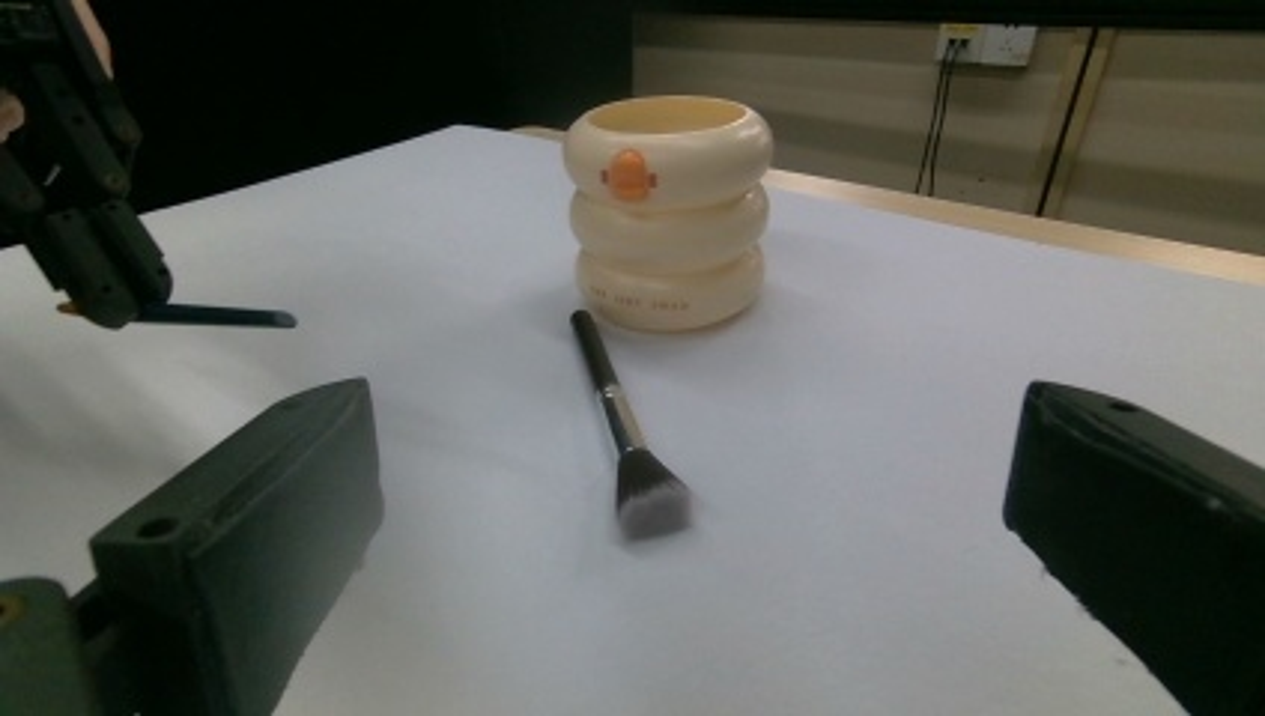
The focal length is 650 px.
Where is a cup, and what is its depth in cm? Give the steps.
Location: (669, 210)
Edges: (571, 214), (765, 214)
Size in pixels = 765 − 571 = 194 px
Real size ≈ 9.5 cm
Depth = focal length × real size ÷ size in pixels = 650 × 9.5 ÷ 194 = 31.8 cm
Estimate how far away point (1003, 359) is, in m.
0.30
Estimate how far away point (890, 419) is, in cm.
26.7
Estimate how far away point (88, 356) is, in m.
0.34
